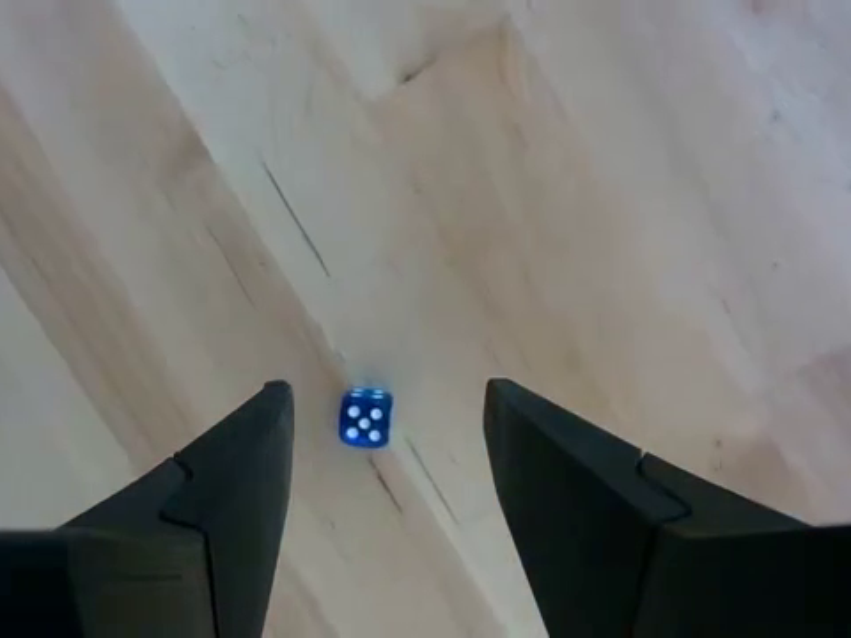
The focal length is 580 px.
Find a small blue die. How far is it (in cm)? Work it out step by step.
Location: (369, 401)
Edge pixels: (366, 389), (366, 447)
Size in pixels = 447 − 389 = 58 px
True size ≈ 1.6 cm
Distance from the camera = focal length × true size / size in pixels = 580 × 1.6 / 58 = 16.0 cm
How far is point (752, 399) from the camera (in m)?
0.153
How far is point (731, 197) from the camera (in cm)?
15.0
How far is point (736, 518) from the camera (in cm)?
5.9
